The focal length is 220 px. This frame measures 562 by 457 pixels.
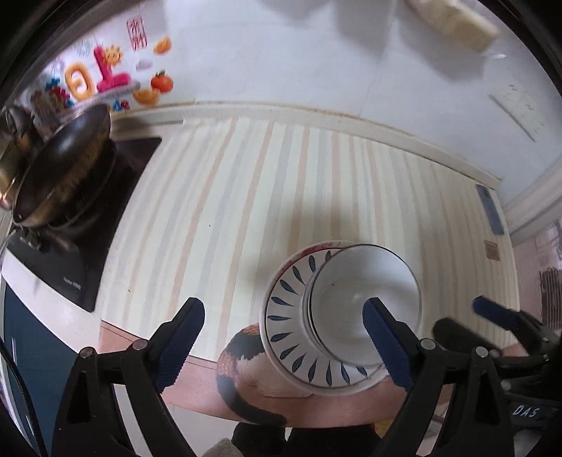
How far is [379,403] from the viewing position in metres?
0.229

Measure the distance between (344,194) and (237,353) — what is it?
30.0 centimetres

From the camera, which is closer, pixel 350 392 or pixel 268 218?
pixel 350 392

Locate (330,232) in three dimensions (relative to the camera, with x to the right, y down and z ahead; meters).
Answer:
(0.072, -0.010, 0.326)

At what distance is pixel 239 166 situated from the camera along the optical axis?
1.199 ft

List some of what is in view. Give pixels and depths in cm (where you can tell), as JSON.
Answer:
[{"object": "pan", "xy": [66, 165]}, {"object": "striped table", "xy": [281, 182], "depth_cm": 35.6}]

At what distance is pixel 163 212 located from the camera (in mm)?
321

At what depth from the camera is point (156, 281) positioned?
278 millimetres

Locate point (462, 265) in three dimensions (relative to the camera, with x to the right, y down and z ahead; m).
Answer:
(0.361, 0.052, 0.324)

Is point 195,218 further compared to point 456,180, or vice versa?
point 456,180

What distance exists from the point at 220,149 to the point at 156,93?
0.243 meters

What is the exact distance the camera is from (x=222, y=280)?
0.288 m

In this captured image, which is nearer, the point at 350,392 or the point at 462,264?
the point at 350,392

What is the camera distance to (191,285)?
0.281m

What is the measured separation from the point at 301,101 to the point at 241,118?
0.137m

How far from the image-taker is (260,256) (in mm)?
305

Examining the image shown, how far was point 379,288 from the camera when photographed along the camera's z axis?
0.628ft

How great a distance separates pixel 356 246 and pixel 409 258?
20.4 centimetres
